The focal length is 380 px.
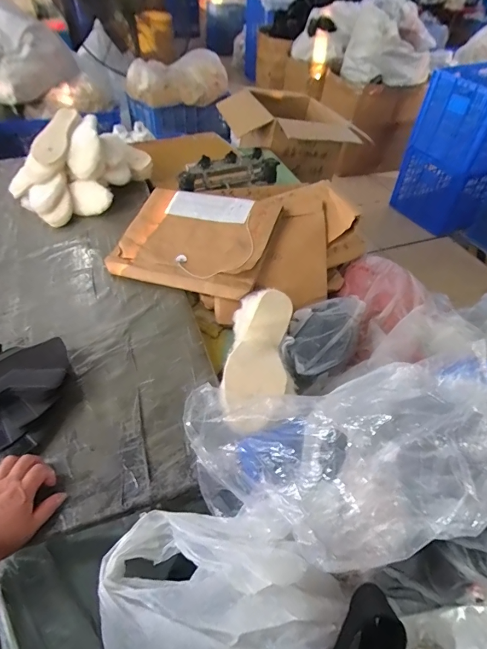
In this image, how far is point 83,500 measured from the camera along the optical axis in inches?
20.75

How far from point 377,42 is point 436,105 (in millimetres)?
553

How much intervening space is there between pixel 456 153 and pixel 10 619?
2.540 metres

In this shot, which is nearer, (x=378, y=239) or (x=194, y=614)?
(x=194, y=614)

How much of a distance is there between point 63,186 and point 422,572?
113.0 centimetres

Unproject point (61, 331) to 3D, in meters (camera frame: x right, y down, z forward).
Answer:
(-0.357, 0.013, 0.739)

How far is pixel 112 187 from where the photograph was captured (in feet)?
3.395

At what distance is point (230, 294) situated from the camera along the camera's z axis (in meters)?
0.785

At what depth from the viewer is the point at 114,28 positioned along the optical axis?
2102mm

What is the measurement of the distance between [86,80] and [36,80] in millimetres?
244

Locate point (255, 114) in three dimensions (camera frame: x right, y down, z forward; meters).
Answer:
(0.053, -0.899, 1.615)

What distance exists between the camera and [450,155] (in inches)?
83.55

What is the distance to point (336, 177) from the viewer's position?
261.4 cm

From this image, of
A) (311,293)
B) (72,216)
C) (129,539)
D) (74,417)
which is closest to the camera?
(129,539)

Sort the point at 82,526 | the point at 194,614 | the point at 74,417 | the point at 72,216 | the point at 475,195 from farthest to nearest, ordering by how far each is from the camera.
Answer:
the point at 475,195, the point at 72,216, the point at 74,417, the point at 82,526, the point at 194,614

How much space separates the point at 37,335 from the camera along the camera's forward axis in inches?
29.15

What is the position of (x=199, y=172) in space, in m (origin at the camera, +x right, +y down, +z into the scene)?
(-0.116, -0.404, 1.003)

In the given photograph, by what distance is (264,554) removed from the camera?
16.36 inches

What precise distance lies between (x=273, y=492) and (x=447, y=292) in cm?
204.7

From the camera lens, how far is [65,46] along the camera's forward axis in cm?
203.2

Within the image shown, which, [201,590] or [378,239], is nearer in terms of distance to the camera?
[201,590]

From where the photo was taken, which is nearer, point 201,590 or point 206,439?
point 201,590

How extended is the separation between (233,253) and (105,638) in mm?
671
